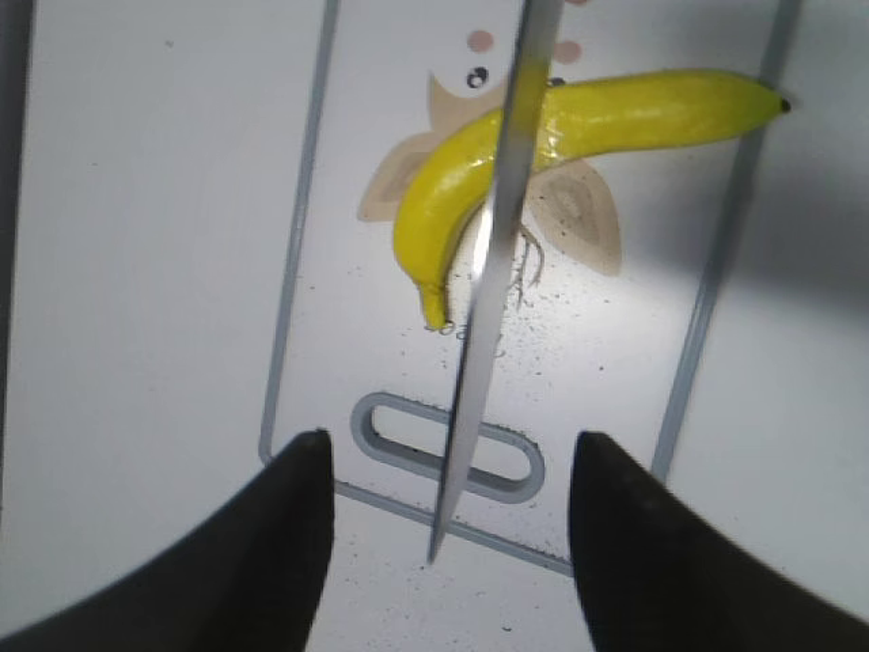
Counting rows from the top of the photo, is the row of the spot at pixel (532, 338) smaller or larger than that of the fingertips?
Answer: Smaller.
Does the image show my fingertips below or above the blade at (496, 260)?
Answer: Below.
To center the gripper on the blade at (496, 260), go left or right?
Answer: right
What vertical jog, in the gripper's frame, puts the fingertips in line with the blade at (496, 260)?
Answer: Down 0.9in.
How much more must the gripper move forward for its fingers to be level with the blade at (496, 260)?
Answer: Approximately 8.8in.
